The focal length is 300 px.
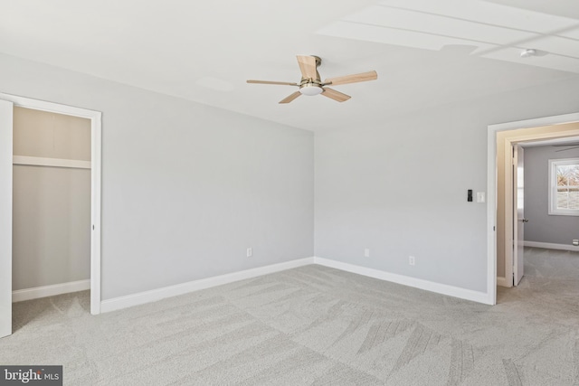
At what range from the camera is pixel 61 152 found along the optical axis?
12.5ft

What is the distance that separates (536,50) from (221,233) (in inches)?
150

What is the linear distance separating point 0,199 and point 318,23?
2980 mm

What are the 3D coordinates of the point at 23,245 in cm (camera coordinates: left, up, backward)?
(318, -63, -356)

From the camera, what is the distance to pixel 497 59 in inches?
100

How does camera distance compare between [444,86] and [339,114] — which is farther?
[339,114]

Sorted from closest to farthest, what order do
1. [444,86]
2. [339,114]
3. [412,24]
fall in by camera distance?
1. [412,24]
2. [444,86]
3. [339,114]

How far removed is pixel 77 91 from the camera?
9.77ft

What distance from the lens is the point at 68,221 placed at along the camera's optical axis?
12.7 ft

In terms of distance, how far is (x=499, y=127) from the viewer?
336cm

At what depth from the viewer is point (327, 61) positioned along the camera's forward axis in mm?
2631

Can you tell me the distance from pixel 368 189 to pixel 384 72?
2105mm

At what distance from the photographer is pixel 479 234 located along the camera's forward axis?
3.52 m

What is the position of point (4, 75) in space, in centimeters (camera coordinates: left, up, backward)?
(250, 103, -260)

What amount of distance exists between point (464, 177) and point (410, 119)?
1.07m

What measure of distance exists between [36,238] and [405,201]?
480 cm

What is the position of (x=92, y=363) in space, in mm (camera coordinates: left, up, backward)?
(1439, -1250, -2172)

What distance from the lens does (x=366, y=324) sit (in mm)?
2832

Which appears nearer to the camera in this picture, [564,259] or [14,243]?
[14,243]

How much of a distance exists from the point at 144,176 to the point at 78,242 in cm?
152

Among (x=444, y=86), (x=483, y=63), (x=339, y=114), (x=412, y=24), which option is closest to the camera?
(x=412, y=24)

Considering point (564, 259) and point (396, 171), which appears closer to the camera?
point (396, 171)

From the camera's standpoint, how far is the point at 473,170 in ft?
11.7
